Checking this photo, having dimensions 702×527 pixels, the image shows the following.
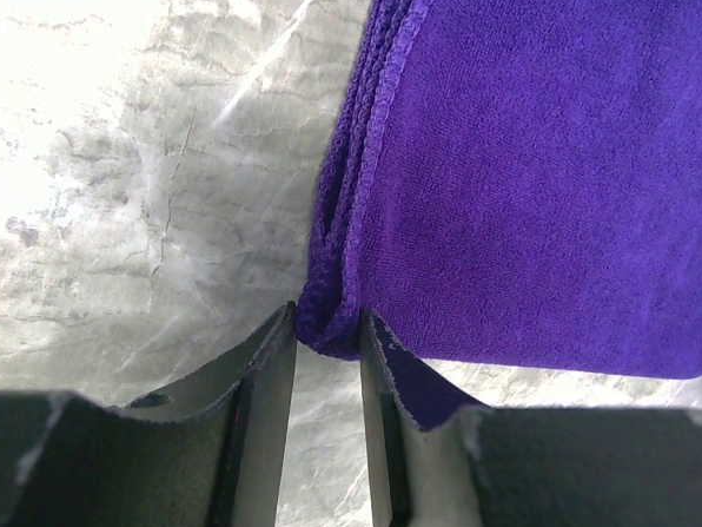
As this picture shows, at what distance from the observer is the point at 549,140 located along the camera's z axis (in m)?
0.163

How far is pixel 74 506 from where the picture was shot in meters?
0.036

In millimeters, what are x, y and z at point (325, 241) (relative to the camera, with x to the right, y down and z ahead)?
(-8, -7, 137)

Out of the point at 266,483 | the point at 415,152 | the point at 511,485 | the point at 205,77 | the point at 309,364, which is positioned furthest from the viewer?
the point at 309,364

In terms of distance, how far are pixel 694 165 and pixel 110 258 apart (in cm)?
23.5

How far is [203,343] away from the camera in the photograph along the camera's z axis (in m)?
0.146

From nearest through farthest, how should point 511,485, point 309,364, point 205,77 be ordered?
point 511,485
point 205,77
point 309,364

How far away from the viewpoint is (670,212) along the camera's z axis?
0.208 meters

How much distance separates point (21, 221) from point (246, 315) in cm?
6.6

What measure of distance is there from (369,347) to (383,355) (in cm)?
1.3

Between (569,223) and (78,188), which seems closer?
(78,188)

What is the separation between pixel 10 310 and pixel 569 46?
0.609 feet

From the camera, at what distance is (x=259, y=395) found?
88 mm

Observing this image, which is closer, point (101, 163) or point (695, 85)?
point (101, 163)

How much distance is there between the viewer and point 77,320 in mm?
127

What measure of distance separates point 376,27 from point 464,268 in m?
0.085

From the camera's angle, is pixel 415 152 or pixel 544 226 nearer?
pixel 415 152

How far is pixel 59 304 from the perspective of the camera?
0.123 metres

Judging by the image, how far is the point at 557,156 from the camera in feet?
0.550

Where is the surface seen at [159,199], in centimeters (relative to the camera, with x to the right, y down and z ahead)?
(-5.2, -1.7, 12.5)

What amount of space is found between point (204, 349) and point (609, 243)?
0.559ft

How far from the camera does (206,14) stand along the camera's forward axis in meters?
0.115

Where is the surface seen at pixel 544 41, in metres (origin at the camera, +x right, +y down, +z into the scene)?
(0.062, -0.071, 0.147)
